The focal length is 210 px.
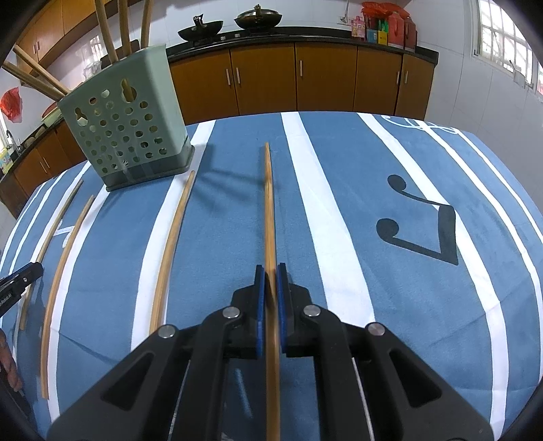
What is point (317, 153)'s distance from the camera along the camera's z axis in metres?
0.225

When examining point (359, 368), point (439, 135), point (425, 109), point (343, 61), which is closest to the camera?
point (359, 368)

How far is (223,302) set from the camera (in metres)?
0.123

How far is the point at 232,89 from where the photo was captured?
3.589 ft

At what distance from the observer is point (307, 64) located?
101.4 cm

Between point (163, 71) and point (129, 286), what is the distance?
199mm

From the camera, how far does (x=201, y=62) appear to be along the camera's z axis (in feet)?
2.998

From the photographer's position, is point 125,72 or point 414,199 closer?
point 125,72

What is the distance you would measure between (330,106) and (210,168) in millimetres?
1363

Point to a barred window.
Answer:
[502,37]

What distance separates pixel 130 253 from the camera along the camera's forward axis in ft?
0.497

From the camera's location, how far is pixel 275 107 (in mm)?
1231

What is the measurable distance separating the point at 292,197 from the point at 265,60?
1228 millimetres

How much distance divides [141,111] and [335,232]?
0.686 feet

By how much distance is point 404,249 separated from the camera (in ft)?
0.447

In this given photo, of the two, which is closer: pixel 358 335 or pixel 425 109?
pixel 358 335

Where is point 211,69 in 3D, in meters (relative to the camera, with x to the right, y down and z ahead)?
(-0.354, -0.907, 0.962)

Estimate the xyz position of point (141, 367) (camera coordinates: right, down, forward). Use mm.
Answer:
(-44, 49, 47)
